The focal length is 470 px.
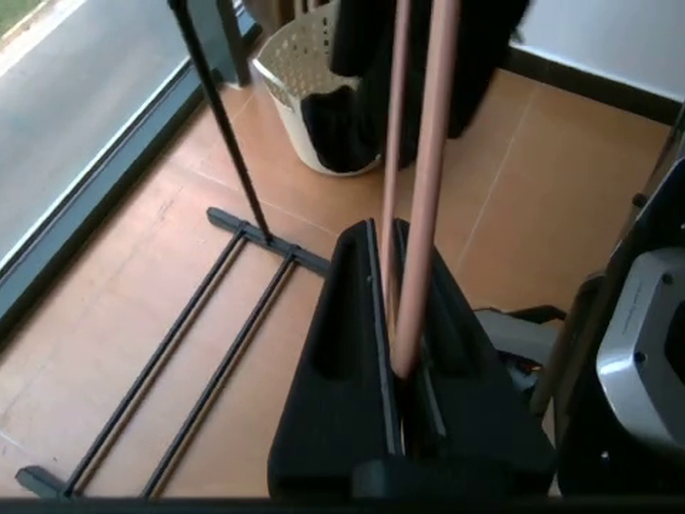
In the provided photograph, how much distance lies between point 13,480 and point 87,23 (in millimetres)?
1107

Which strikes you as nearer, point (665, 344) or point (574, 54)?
point (665, 344)

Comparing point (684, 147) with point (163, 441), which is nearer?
point (684, 147)

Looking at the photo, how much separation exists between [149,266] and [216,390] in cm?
40.0

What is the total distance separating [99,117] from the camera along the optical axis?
4.296 ft

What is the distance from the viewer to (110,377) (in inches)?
45.12

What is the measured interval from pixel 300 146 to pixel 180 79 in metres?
0.523

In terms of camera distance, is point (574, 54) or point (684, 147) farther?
point (574, 54)

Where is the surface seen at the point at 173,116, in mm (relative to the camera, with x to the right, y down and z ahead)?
(-519, -431, 1426)

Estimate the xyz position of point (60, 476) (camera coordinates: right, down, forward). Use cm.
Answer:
(-64.4, 50.1, 105.5)

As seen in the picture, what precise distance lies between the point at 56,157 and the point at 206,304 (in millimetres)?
576

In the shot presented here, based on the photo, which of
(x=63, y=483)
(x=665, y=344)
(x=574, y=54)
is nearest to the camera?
(x=665, y=344)

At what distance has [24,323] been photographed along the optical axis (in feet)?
3.970

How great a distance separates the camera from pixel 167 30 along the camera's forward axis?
137.1cm

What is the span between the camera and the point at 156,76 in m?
1.413

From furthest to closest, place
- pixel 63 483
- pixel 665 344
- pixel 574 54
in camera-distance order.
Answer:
pixel 574 54
pixel 63 483
pixel 665 344

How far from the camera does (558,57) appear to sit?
4.821 ft

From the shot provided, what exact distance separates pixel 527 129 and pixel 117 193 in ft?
4.076

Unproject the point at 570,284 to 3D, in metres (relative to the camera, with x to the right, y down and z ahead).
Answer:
(0.601, 0.074, 1.212)

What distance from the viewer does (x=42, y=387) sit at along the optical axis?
3.741 ft

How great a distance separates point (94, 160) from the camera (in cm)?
134.4

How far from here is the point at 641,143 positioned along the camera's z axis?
1403 millimetres

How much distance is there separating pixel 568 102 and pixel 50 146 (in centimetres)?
153.1
